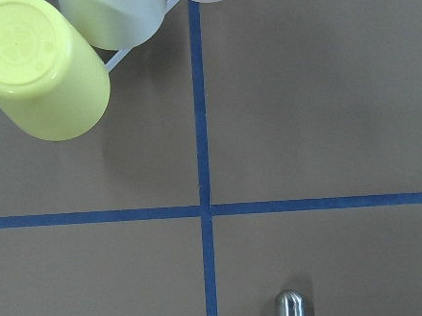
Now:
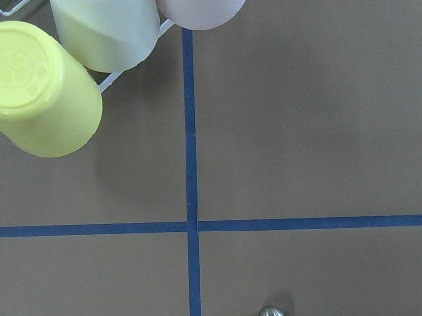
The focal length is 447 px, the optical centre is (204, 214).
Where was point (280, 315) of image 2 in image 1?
[298, 298]
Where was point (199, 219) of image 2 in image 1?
[212, 202]
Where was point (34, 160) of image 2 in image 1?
[39, 147]
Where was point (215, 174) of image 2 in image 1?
[227, 155]
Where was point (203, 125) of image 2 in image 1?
[213, 105]
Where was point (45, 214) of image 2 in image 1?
[53, 202]
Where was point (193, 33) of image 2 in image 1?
[200, 10]
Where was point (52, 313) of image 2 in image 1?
[64, 304]
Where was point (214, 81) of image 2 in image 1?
[223, 58]
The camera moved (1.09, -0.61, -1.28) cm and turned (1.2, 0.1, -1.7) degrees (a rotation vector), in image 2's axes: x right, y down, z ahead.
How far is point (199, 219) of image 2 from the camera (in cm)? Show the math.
Same point in image 1: (212, 202)
Lens distortion: small
Corrected for the turn = (212, 202) rotated by (-1.2, -0.1, 1.7) degrees = (211, 212)
Parallax in x = 211 - 199 = 12 px
Pixels from centre = 211 - 204 = 7 px
Depth = (focal length · move right - pixels from centre · move ahead) / parallax = (447 · 1.09 - 7 · (-1.28)) / 12 = (487.23 - (-8.96)) / 12 = 496.19 / 12 = 41.3 cm
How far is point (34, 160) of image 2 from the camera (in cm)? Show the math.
Same point in image 1: (39, 147)
Lens distortion: small
Corrected for the turn = (39, 147) rotated by (-1.2, -0.1, 1.7) degrees = (41, 152)
Parallax in y = 152 - 160 = -8 px, too small to triangulate
Depth ≈ 40.4 cm
